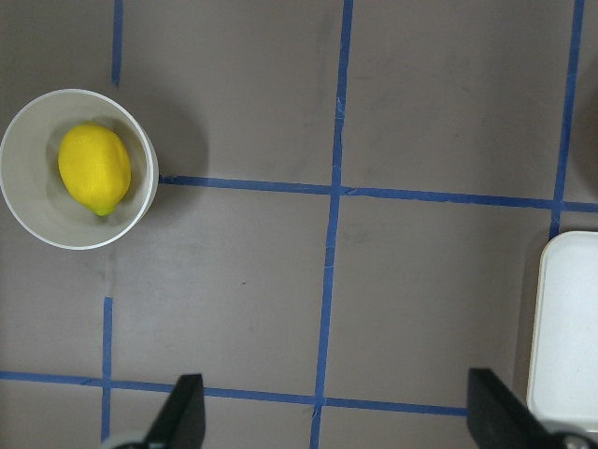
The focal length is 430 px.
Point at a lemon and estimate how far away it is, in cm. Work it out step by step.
Position in the image: (94, 164)
Opposite edges: (73, 197), (115, 134)
Size in the image = sqrt((115 - 73)**2 + (197 - 134)**2) = 76 px
Actual size ~ 7.5 cm
Distance from the camera = focal length * actual size / size in the image = 430 * 7.5 / 76 = 42.4 cm
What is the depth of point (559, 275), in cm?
47.0
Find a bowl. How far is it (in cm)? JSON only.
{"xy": [38, 198], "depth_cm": 44.1}
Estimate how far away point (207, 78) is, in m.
0.467
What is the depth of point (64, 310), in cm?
49.8
